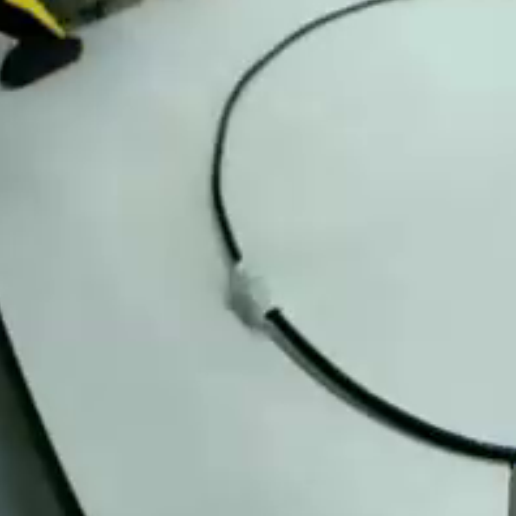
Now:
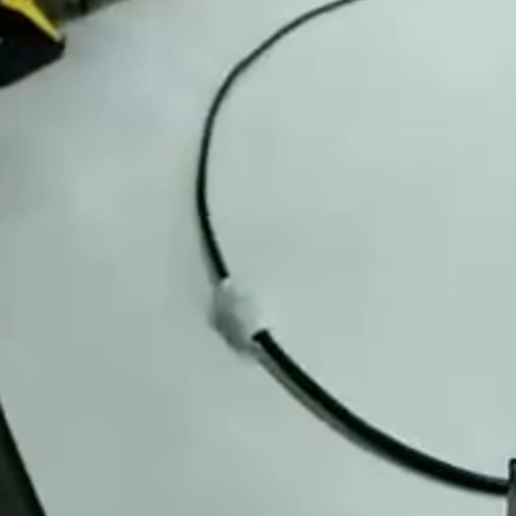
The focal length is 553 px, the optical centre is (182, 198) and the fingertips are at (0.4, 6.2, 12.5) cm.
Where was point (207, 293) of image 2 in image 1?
[222, 276]
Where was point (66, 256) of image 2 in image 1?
[87, 245]
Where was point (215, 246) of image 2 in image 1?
[229, 233]
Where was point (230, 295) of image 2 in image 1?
[244, 278]
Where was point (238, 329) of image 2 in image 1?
[251, 309]
